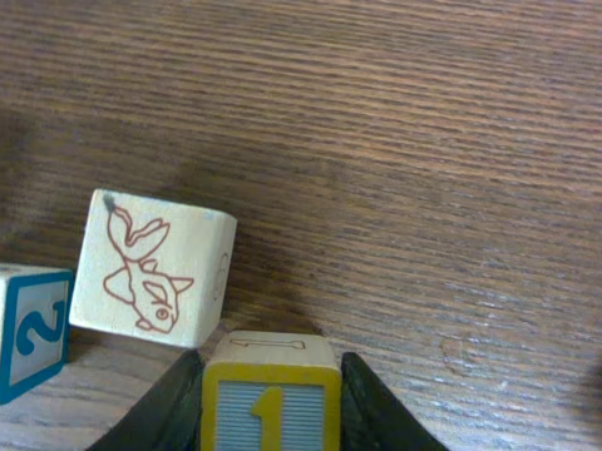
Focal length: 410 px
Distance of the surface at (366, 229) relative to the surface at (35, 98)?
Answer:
0.108 metres
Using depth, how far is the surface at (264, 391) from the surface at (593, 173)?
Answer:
0.114 metres
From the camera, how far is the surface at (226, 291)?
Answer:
0.117 metres
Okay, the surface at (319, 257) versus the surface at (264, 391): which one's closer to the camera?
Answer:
the surface at (264, 391)
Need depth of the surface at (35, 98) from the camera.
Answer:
0.117 metres
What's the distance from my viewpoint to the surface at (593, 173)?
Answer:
0.125 metres
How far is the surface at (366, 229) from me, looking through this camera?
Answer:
0.120 metres
